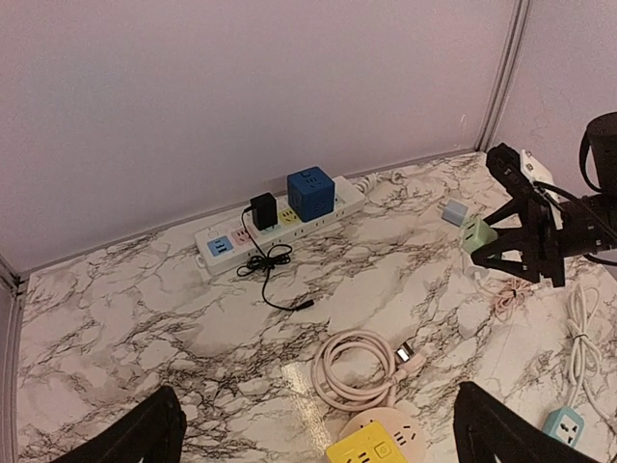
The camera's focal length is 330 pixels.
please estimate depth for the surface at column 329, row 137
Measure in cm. 61.4
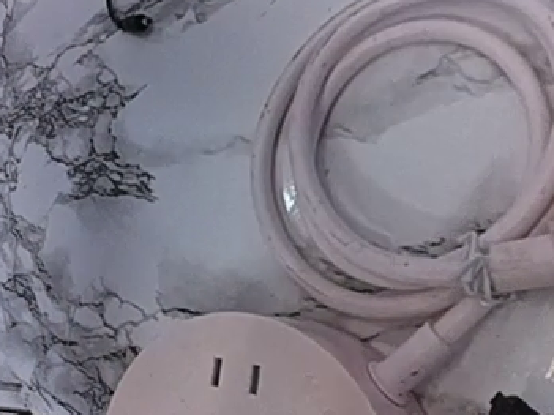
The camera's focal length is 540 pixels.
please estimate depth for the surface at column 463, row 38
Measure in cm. 15.6
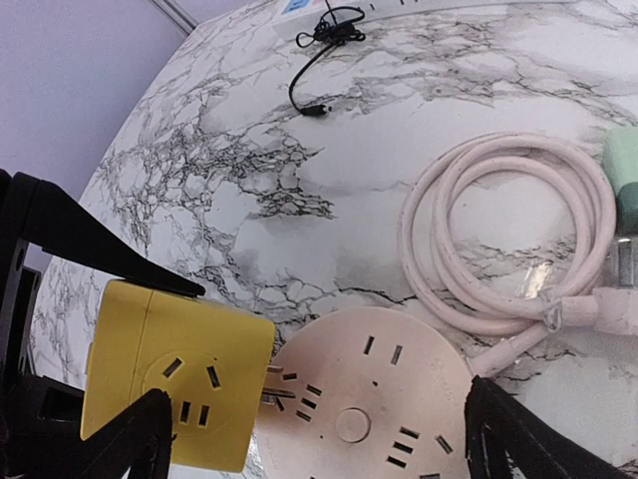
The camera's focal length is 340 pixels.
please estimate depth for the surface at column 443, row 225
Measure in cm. 15.7
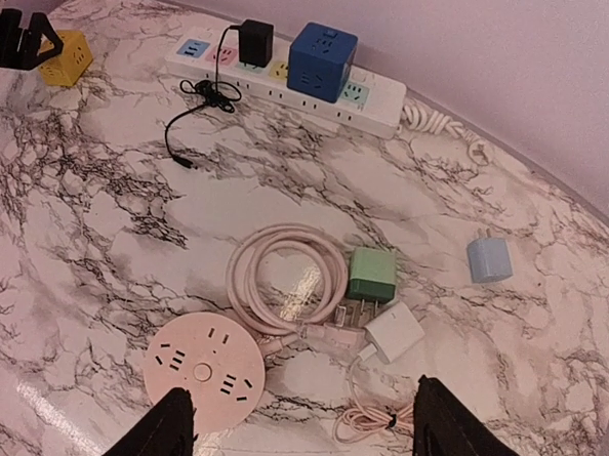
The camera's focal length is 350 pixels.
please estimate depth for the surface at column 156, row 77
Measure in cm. 41.0
